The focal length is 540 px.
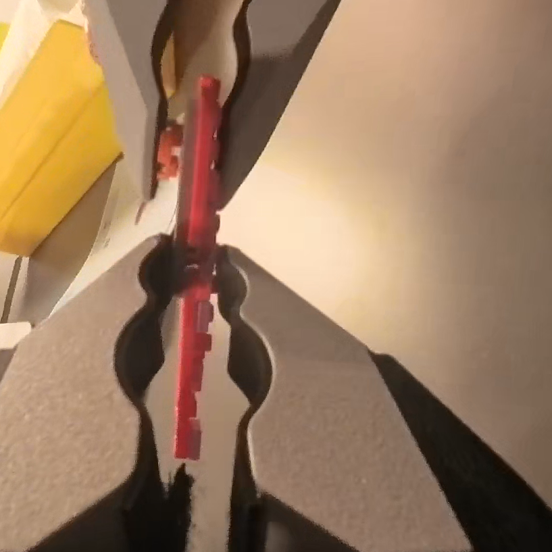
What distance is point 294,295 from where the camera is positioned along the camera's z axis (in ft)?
0.37

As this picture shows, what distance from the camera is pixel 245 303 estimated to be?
10.8cm

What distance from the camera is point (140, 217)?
1.234ft

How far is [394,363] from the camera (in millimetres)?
97

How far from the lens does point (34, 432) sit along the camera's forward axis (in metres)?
0.07

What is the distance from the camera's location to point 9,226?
49.8 centimetres
